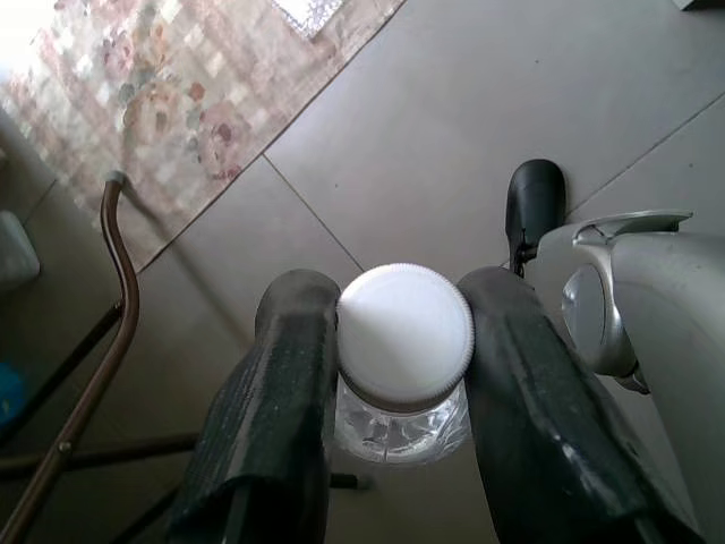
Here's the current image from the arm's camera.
depth offset point (x=58, y=253) relative to the tiled floor at (x=453, y=137): 19.6 centimeters
depth order point (x=338, y=339) vs point (x=165, y=247) - farther: Point (x=165, y=247)
point (x=175, y=92) range from camera: 69.6 centimeters
camera depth of the patterned rug at (x=170, y=90): 69.7 centimeters
Euclidean point (x=175, y=92)–the tiled floor at (x=453, y=137): 42.7 centimeters
point (x=619, y=251) depth: 23.1 centimeters
point (x=300, y=143) z distance from camera: 66.8 centimeters
